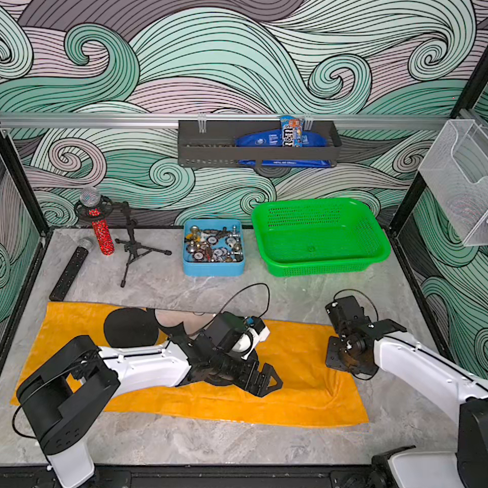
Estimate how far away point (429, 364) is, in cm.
53.0
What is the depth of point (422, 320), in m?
1.02
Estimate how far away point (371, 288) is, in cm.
108.5
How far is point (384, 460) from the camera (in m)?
0.65
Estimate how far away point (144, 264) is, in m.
1.14
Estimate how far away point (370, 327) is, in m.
0.65
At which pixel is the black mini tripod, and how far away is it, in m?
(134, 249), 1.093 m
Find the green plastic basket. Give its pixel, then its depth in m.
(341, 237), 1.205 m
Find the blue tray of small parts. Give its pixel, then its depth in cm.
(215, 247), 117.6 cm
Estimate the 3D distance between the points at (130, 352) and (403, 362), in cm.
41.4
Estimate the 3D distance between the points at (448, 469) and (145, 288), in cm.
79.2
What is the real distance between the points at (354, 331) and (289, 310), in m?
0.37
